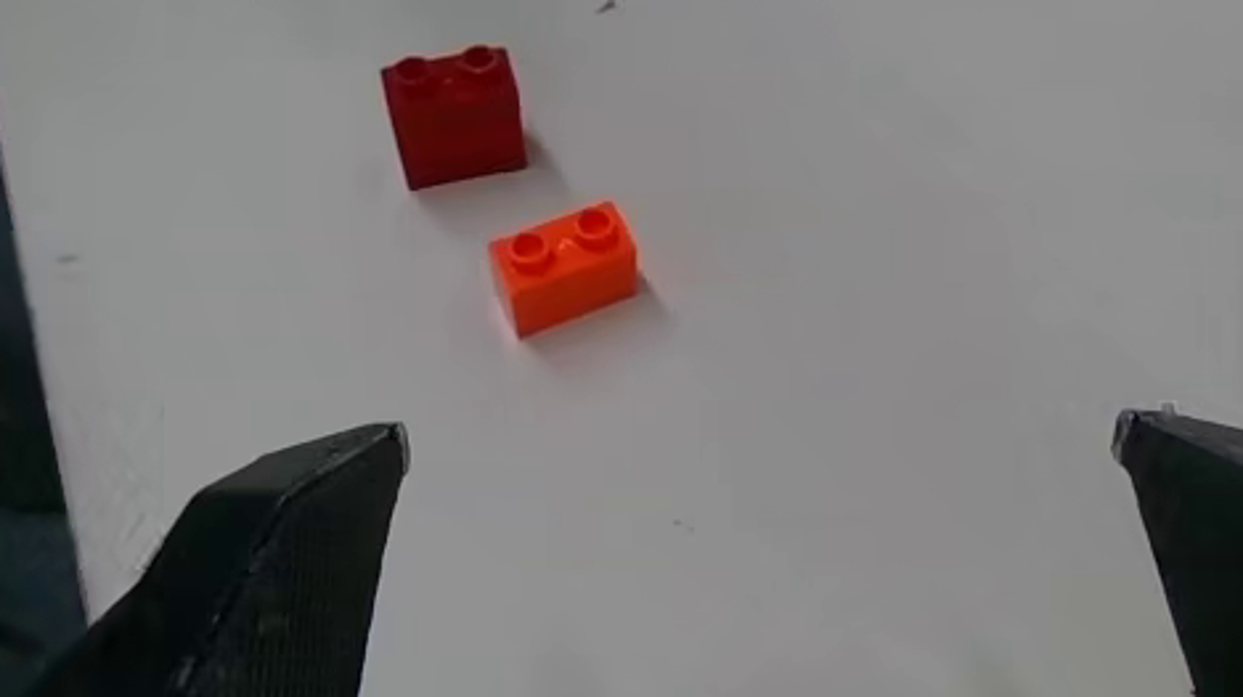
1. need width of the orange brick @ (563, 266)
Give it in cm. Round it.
2 centimetres
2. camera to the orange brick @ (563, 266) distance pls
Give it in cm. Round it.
24 centimetres
